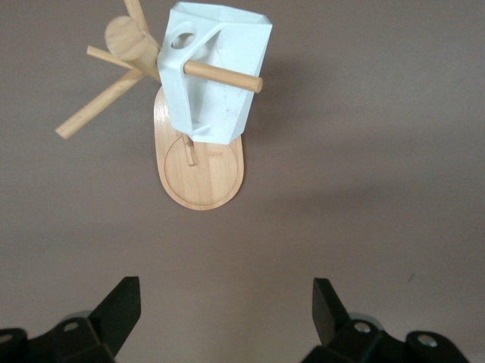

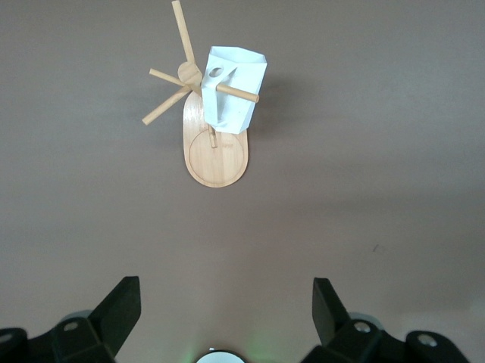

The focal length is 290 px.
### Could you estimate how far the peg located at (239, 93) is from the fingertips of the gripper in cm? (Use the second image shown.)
Around 25.3 cm

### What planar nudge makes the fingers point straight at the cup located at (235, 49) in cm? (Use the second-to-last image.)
0.3 cm right / 15.4 cm up

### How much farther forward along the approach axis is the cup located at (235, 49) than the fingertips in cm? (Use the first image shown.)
Around 5.8 cm

